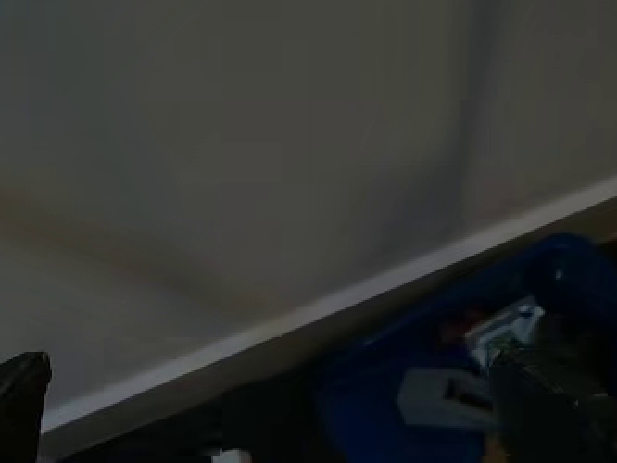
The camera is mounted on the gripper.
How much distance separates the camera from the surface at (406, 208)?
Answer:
589 mm
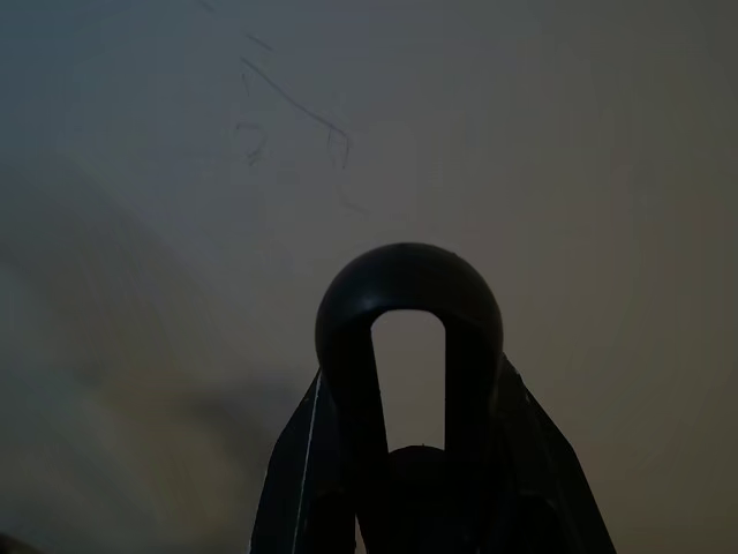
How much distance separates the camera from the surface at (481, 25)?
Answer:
181 mm
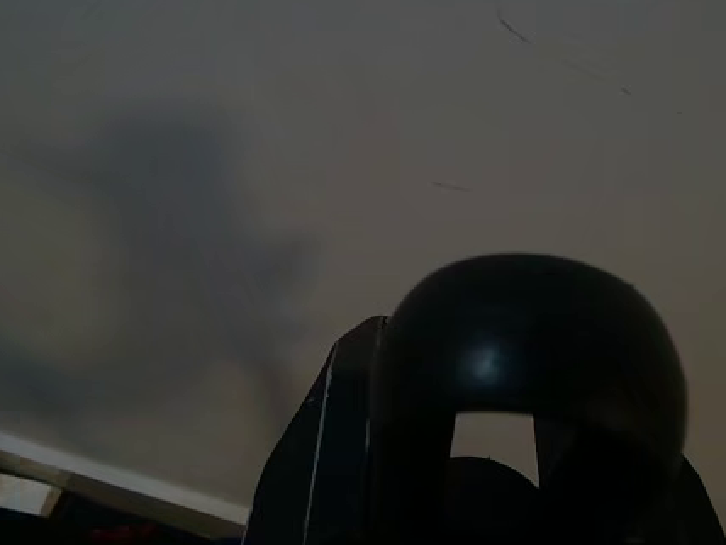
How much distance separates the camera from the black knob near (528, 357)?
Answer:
62 mm
